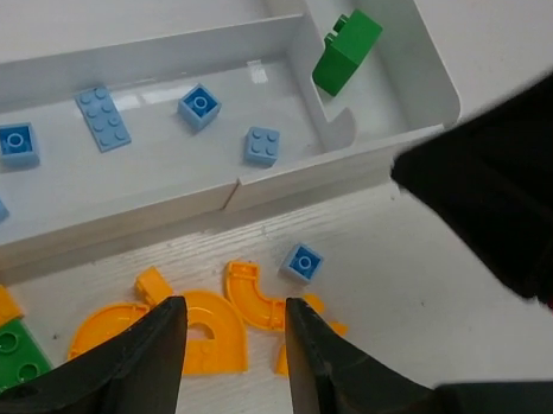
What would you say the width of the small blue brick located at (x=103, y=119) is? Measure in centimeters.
1.6 centimeters
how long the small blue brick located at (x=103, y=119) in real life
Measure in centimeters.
3.2 centimeters
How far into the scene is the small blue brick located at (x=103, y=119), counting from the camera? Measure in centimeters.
23.1 centimeters
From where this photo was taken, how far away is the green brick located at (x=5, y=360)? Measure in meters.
0.195 meters
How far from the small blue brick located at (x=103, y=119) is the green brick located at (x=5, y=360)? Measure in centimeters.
12.2 centimeters
